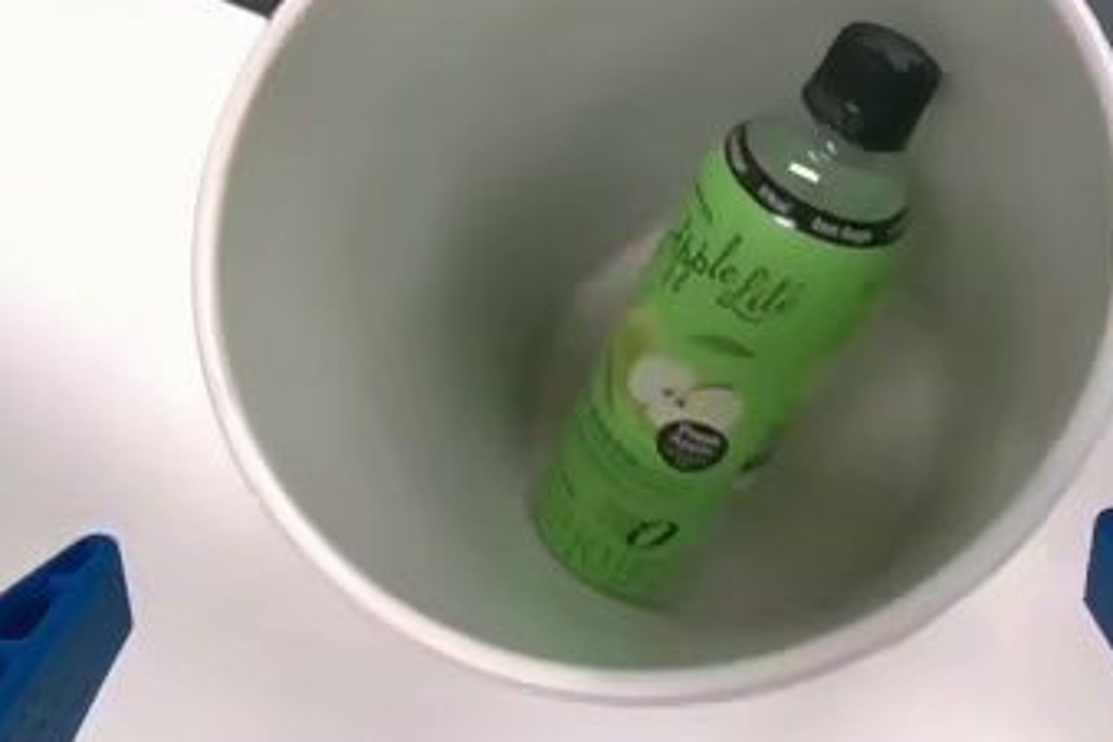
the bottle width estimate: 61 millimetres
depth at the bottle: 362 millimetres
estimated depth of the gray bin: 371 millimetres
